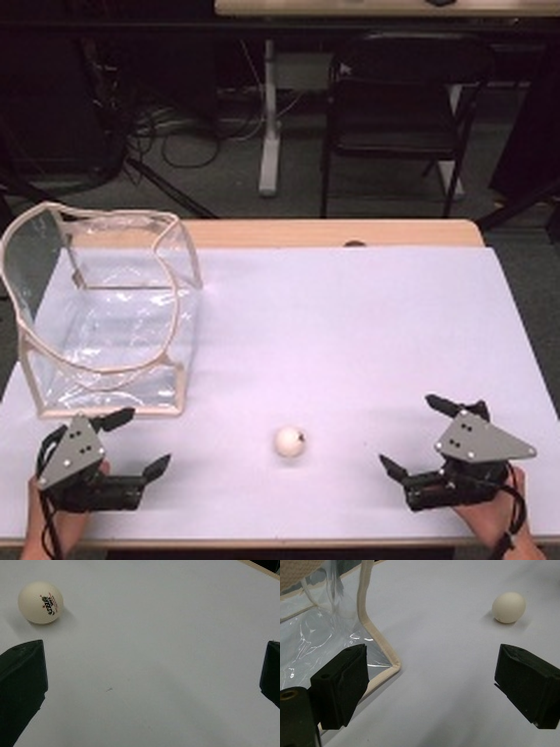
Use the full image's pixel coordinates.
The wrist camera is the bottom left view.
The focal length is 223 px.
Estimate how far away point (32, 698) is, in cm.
7.4
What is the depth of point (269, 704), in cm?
19.6
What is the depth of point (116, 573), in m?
0.308
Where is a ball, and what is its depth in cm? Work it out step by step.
Location: (41, 602)
Opposite edges: (20, 612), (60, 593)
Size in the image = sqrt((60 - 20)^2 + (612 - 593)^2) = 44 px
Physical size: about 3.9 cm
Distance = focal length * physical size / size in the image = 223 * 3.9 / 44 = 19.8 cm
